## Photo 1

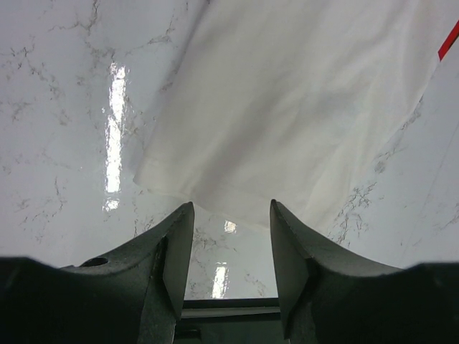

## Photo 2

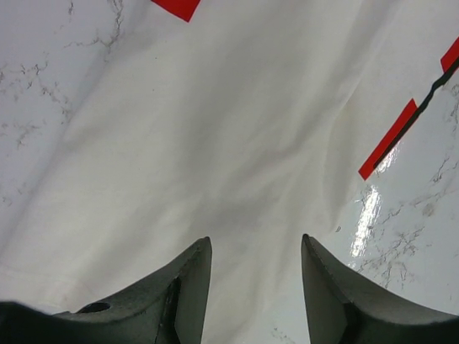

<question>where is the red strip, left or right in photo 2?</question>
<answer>Right.</answer>
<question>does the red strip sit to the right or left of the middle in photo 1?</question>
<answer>Right.</answer>
